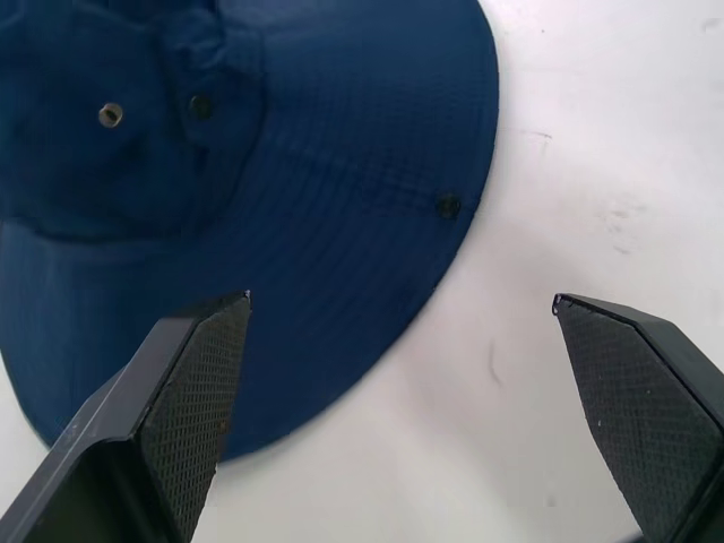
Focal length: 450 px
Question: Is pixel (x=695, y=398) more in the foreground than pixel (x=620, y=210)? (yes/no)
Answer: yes

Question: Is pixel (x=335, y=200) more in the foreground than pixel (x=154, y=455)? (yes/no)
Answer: no

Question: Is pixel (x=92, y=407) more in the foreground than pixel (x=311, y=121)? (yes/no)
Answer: yes

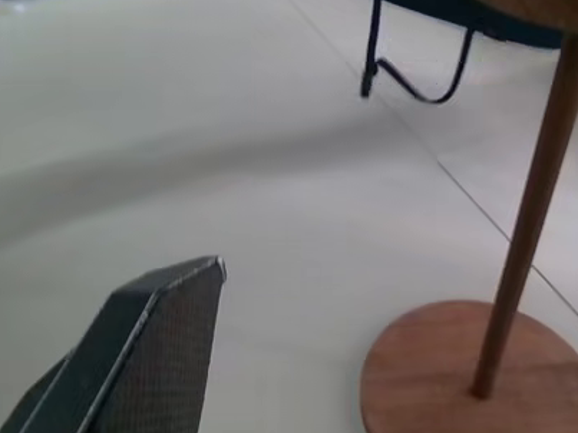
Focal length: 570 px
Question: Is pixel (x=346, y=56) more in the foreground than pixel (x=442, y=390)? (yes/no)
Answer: no

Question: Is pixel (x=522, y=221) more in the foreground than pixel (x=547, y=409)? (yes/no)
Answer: yes

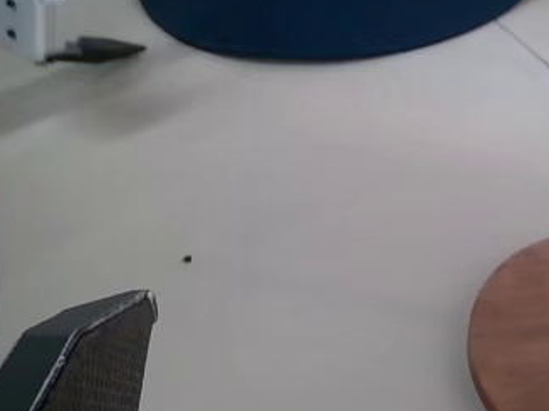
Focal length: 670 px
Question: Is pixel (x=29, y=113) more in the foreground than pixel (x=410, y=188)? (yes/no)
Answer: no

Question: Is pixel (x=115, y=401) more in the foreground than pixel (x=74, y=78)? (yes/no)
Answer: yes

